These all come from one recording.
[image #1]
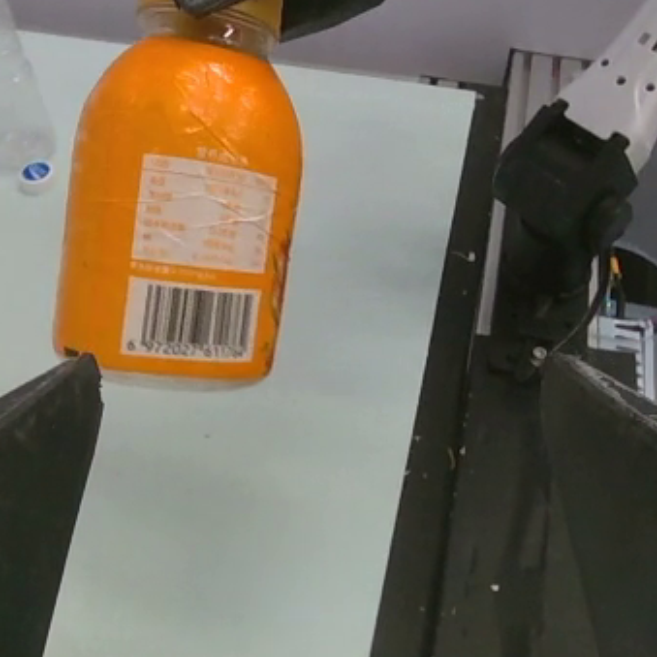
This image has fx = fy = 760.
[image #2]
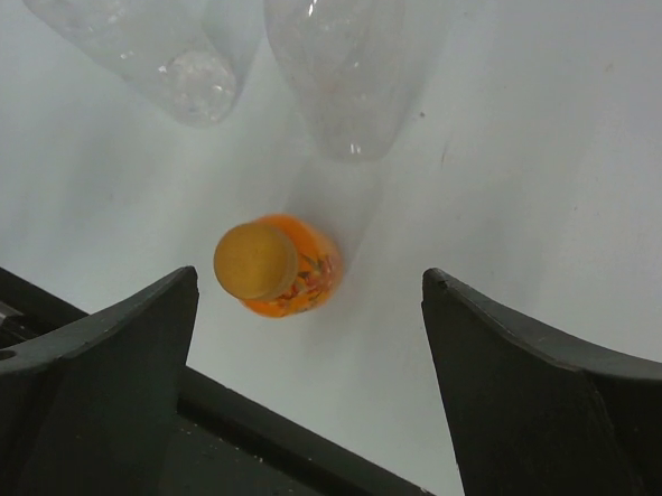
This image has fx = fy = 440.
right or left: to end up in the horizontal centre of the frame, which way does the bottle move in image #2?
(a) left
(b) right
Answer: (b)
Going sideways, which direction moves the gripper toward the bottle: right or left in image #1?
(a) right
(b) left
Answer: (b)
